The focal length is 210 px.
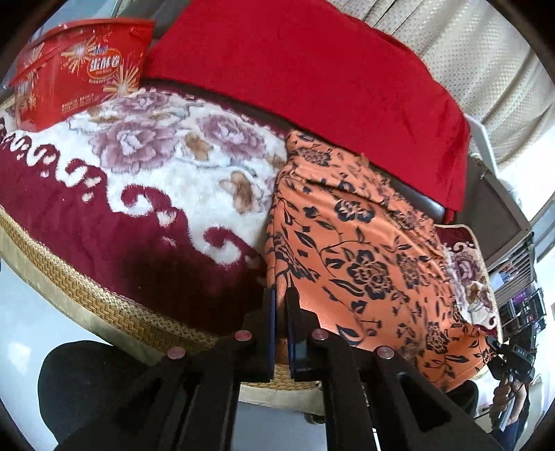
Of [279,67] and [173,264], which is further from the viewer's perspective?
[279,67]

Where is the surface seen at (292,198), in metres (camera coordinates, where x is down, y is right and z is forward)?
(-0.054, 0.022, 0.295)

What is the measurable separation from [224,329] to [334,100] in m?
0.599

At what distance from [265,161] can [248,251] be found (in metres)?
0.190

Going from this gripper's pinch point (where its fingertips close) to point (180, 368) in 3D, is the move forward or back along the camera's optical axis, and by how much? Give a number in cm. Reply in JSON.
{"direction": "back", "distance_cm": 7.0}

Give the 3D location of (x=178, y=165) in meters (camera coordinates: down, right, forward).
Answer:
(-0.089, -0.120, 0.232)

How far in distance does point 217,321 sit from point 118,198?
15.9 cm

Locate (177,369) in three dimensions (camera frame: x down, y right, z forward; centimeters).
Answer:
(4.7, -3.5, 6.0)

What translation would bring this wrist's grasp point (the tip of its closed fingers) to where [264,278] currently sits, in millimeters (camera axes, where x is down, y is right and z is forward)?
(8, -12, 90)

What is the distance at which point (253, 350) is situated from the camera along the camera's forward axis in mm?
77

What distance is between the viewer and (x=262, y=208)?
0.922 ft

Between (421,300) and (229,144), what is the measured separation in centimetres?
41.1

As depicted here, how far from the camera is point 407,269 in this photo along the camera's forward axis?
0.296 metres

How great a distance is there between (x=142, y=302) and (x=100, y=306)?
0.048m

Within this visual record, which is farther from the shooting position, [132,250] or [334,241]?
[334,241]

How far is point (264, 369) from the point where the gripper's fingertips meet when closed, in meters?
0.065

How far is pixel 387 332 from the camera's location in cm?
21.3

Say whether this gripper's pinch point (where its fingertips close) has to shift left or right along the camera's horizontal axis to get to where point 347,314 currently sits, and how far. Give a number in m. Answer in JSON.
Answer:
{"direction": "right", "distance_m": 0.072}

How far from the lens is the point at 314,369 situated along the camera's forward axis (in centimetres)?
6.8

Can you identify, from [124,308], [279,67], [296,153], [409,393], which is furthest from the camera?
[279,67]

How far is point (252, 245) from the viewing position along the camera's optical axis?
0.784 feet

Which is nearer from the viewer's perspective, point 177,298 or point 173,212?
point 177,298

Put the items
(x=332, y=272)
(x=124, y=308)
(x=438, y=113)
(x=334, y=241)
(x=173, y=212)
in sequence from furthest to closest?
(x=438, y=113) > (x=334, y=241) > (x=332, y=272) > (x=173, y=212) > (x=124, y=308)

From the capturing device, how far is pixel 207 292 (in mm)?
182

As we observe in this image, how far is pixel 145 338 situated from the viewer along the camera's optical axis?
14.8cm

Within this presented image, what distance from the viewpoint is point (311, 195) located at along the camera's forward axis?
0.302 metres

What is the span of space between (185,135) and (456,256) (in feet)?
2.838
